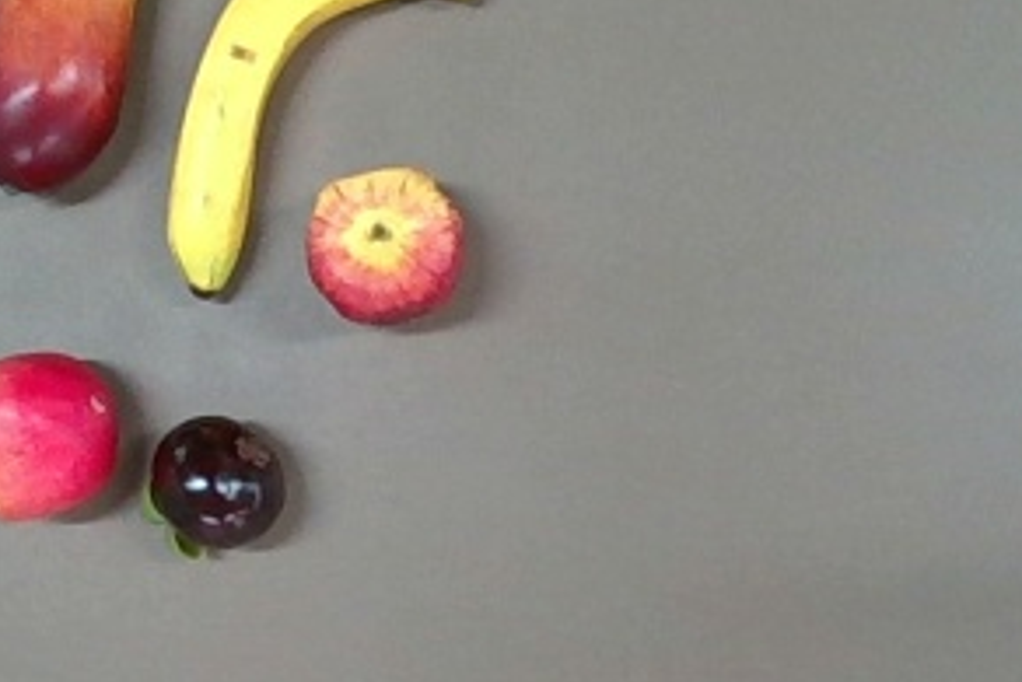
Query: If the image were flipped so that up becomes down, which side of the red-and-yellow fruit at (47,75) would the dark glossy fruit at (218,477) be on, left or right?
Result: right
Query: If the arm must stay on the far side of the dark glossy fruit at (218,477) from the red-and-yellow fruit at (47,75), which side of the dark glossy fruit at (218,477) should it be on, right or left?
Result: right
